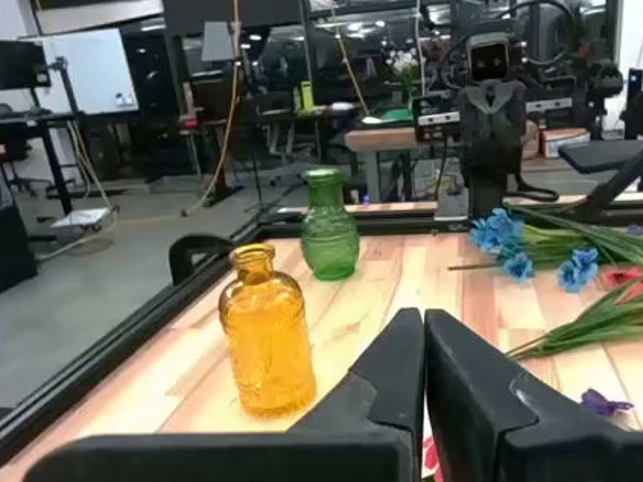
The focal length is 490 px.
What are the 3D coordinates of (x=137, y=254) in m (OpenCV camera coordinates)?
(-1.340, 0.102, 3.781)

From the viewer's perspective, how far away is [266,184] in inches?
205.41

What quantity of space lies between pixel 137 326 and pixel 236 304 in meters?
0.22

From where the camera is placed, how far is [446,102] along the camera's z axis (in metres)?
0.58

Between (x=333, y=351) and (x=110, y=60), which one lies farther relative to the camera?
(x=110, y=60)

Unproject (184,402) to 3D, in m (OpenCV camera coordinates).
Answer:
(-0.113, 0.135, 0.424)

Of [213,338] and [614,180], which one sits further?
[614,180]

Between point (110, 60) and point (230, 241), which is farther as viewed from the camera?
point (110, 60)

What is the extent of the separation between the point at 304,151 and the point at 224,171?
0.85m

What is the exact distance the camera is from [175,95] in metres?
5.14

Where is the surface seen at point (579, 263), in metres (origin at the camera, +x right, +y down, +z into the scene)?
(0.275, 0.024, 0.496)

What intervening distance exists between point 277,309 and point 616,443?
1.111 ft

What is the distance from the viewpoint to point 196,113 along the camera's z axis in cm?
474.8

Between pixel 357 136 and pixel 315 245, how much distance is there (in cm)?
149.3

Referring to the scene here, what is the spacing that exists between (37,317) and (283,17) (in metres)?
3.44

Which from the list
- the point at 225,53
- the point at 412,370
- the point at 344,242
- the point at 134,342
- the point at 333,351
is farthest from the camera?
the point at 225,53

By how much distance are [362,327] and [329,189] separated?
19.0 centimetres

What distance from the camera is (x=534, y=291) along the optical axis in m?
0.52

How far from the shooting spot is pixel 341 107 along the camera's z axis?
4.64 metres

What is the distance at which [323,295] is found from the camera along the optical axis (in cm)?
59.0

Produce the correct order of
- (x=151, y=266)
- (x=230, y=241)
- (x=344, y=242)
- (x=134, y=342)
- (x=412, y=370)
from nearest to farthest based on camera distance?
(x=412, y=370), (x=134, y=342), (x=344, y=242), (x=230, y=241), (x=151, y=266)

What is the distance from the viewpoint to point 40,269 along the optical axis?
3724 millimetres

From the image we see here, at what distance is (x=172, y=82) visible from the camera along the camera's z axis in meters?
5.12
